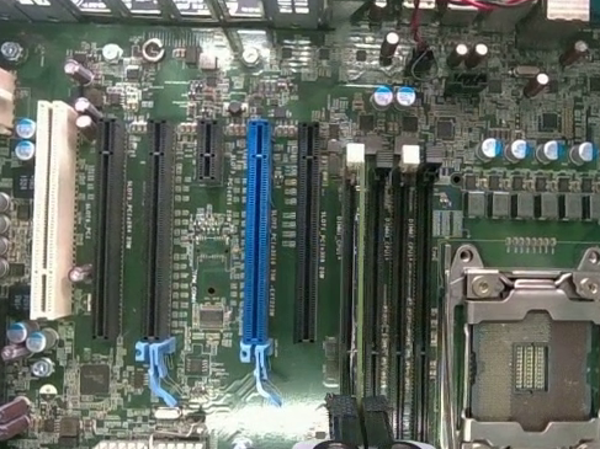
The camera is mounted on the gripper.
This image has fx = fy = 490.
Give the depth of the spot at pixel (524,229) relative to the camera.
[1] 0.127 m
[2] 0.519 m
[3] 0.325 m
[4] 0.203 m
4
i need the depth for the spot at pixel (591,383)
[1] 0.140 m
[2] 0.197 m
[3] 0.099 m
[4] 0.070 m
2
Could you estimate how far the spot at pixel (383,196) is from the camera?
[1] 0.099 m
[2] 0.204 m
2
